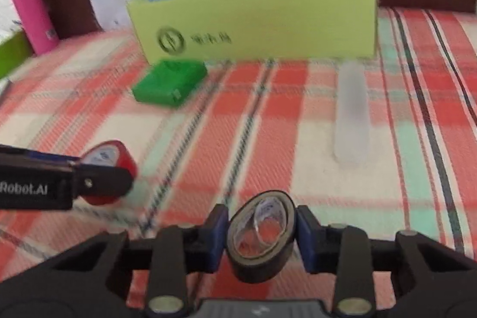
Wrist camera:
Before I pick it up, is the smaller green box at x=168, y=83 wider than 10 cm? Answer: no
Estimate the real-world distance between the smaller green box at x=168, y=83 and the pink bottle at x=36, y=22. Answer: 46.4 cm
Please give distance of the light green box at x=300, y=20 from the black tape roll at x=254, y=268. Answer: 26.1 cm
